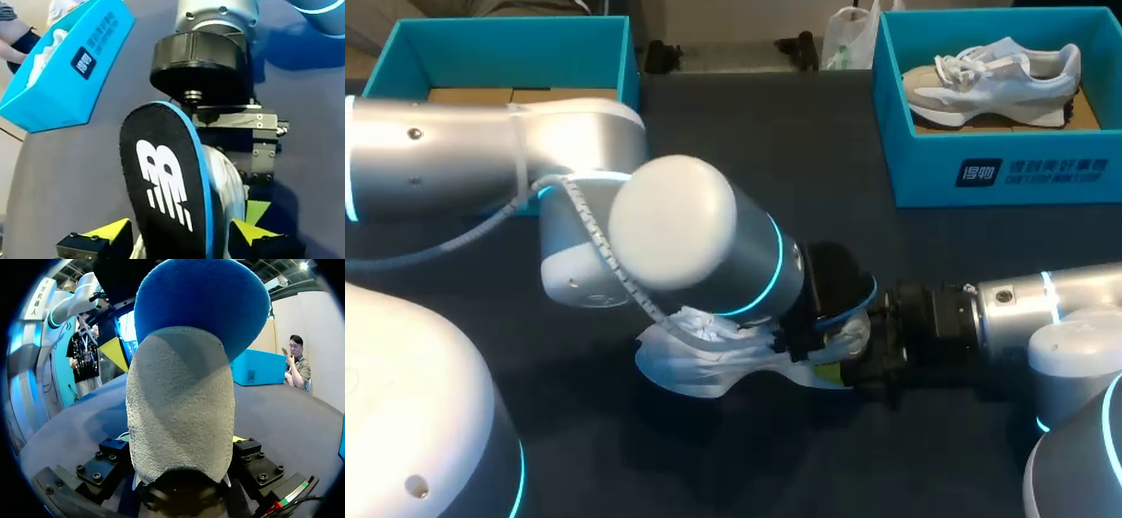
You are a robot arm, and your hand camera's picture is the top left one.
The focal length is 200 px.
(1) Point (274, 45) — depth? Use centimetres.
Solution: 28.3 cm
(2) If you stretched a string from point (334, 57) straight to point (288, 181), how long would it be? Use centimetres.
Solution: 23.4 cm
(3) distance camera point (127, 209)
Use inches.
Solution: 9.6 in
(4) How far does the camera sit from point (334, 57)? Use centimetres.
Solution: 22.6 cm
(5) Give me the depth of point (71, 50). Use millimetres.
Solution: 323 mm
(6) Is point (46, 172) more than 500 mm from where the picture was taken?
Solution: no
